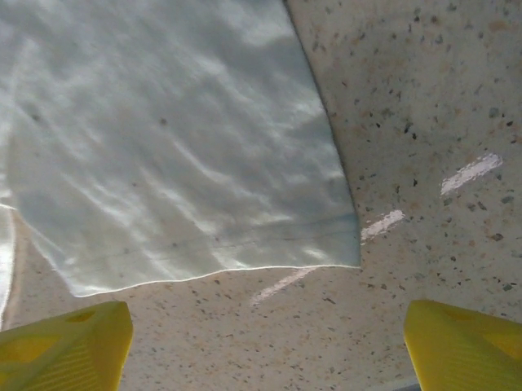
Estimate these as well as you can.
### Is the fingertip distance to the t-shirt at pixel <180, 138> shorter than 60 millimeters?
Nope.

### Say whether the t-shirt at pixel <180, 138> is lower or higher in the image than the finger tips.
Higher.

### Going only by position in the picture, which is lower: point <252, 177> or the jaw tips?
The jaw tips.

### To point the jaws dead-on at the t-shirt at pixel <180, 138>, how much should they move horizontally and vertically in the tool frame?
39 millimeters to the left, 32 millimeters up.

